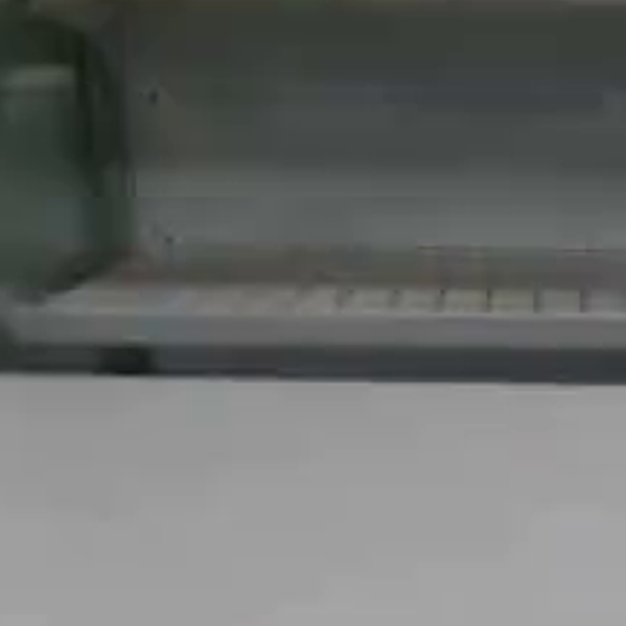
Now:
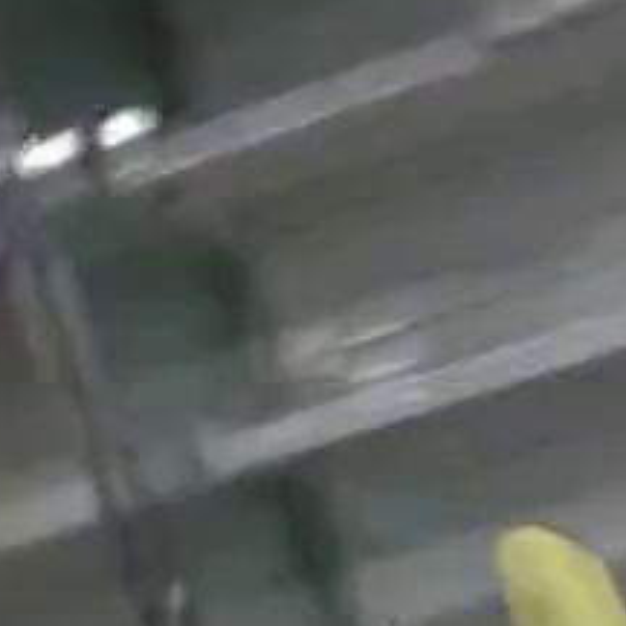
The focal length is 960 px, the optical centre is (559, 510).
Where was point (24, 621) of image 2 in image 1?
out of view
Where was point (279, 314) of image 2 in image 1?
out of view
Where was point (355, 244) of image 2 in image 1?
out of view
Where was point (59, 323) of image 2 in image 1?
out of view
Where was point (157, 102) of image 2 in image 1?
out of view
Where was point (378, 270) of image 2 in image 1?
out of view
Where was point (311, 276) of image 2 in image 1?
out of view
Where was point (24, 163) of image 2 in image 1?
out of view
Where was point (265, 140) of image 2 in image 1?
out of view
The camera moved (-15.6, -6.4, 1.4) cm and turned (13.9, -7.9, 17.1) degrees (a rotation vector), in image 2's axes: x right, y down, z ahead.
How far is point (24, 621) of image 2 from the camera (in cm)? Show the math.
Same point in image 1: out of view, so can't triangulate
Depth by eye ≈ 147.4 cm
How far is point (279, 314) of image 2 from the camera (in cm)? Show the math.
Same point in image 1: out of view, so can't triangulate
Depth by eye ≈ 143.7 cm
